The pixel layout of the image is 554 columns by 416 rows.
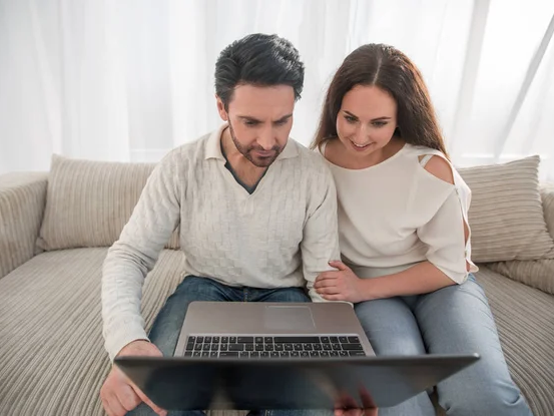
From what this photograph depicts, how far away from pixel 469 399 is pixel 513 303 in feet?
1.96

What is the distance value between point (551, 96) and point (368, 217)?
1435 mm

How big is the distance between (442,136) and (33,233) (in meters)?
1.48

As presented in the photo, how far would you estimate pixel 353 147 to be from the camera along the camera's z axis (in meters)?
1.12

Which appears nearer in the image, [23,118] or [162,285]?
[162,285]

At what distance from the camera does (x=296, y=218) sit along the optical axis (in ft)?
3.55

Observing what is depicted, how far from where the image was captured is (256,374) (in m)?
0.57

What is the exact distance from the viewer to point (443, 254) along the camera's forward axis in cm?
114

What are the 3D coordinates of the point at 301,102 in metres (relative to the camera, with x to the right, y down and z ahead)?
(0.11, -0.47, 1.87)

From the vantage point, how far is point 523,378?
3.37 feet

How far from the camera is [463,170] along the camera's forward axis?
61.5 inches

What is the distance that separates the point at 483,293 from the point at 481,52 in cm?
122

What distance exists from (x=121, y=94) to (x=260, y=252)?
110cm

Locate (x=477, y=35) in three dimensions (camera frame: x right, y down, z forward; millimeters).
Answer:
(893, -768, 1857)

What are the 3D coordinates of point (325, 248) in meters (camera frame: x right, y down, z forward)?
(0.13, 0.10, 1.10)

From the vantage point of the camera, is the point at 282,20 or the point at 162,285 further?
the point at 282,20

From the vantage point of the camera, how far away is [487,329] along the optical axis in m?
1.03

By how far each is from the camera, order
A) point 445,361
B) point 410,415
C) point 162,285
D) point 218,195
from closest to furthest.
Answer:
point 445,361
point 410,415
point 218,195
point 162,285

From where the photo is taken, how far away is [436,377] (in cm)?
62

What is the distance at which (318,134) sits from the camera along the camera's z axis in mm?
1284

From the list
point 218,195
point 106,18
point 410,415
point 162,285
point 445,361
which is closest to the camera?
point 445,361

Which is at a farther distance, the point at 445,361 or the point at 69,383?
the point at 69,383

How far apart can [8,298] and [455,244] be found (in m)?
1.33
